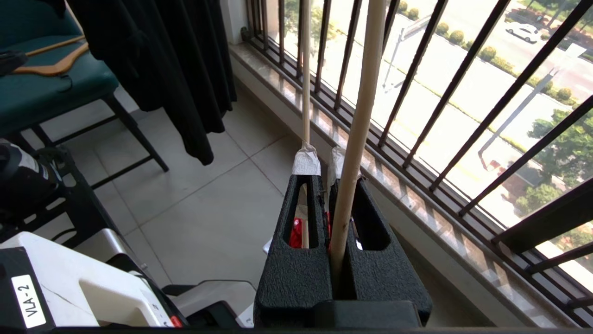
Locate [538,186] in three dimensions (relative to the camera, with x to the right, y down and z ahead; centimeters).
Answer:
(64.9, 5.6, 81.0)

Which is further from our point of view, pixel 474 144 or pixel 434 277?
pixel 434 277

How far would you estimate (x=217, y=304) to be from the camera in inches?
36.30

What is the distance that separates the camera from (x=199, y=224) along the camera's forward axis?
131.9cm

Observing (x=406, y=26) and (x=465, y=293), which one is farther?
(x=465, y=293)

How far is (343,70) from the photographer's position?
43.74 inches

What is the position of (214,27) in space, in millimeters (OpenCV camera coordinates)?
(-228, -379, 825)

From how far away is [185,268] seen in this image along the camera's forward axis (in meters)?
1.216

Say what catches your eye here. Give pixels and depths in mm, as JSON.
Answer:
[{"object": "green chair", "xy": [50, 88], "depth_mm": 942}]

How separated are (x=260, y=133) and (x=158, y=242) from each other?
0.704 m

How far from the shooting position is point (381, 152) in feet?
3.789

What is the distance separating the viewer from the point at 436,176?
107.7 cm

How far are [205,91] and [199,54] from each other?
0.352ft

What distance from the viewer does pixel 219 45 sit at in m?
0.871

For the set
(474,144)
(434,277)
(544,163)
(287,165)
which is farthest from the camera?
(287,165)

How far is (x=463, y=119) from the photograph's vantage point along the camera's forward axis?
2.819 ft

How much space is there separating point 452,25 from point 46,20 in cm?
131.2

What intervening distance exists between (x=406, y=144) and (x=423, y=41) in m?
0.414
